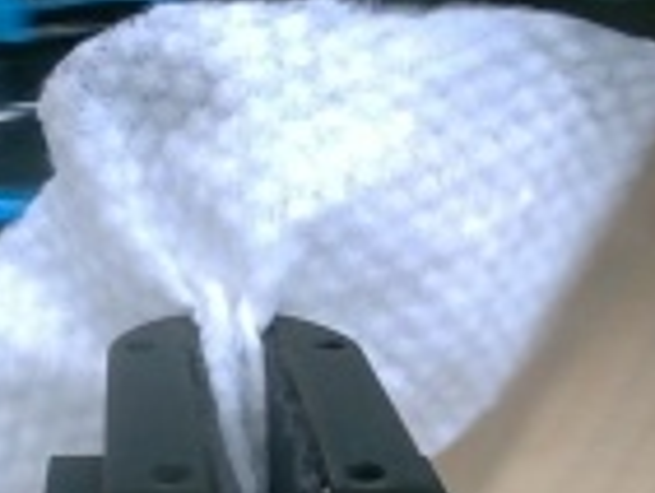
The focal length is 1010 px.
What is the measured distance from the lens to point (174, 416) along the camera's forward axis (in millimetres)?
78

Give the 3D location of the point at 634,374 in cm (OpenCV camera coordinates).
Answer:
(5.3, 2.3, 19.1)

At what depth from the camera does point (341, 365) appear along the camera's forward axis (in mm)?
88

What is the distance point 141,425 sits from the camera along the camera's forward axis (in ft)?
0.25

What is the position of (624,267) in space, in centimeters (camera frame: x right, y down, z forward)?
(5.5, 0.5, 20.5)

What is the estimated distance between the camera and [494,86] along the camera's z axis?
0.11m

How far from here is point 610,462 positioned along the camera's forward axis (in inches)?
7.02

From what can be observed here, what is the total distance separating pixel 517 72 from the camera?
0.11m

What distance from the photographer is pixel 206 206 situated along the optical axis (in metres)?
0.10

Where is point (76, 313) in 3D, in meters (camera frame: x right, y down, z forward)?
(-0.025, 0.007, 0.100)

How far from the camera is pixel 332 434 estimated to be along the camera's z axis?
7.7cm

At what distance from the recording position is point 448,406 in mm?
122
